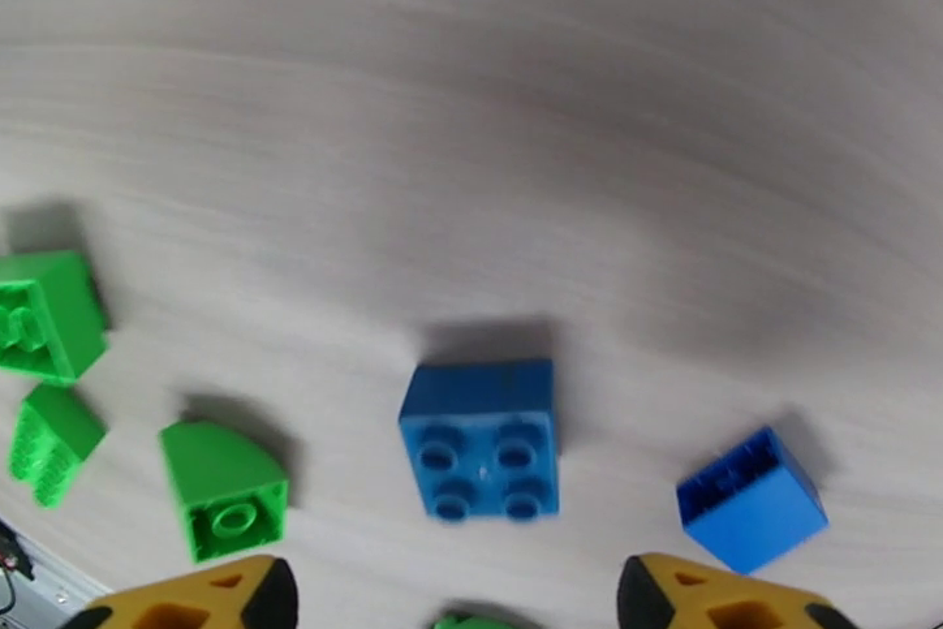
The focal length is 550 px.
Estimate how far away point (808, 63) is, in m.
0.08
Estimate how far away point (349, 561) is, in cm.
17.2
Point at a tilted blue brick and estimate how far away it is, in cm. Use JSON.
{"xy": [750, 502], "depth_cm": 11.4}
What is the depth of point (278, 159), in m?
0.10
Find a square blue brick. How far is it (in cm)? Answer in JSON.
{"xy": [481, 439], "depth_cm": 10.9}
